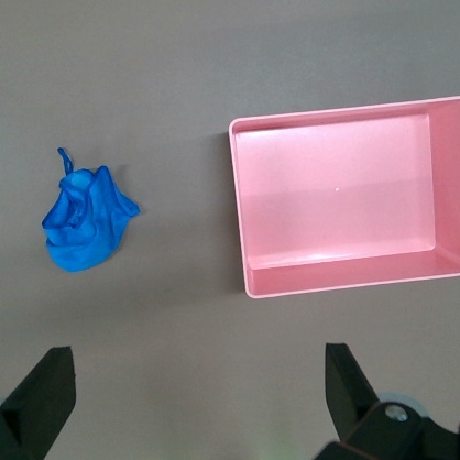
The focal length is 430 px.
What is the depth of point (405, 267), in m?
0.61
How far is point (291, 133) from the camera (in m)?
0.65
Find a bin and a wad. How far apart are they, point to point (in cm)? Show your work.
Bin: pixel (356, 197), depth: about 65.7 cm
Wad: pixel (85, 219), depth: about 62.8 cm
Offset across the image: about 41.0 cm
Depth offset = 65.7 - 62.8 = 2.9 cm
Distance = sqrt(offset across the image^2 + depth offset^2) = sqrt(41.0^2 + 2.9^2) = 41.1 cm
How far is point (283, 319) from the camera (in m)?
0.68
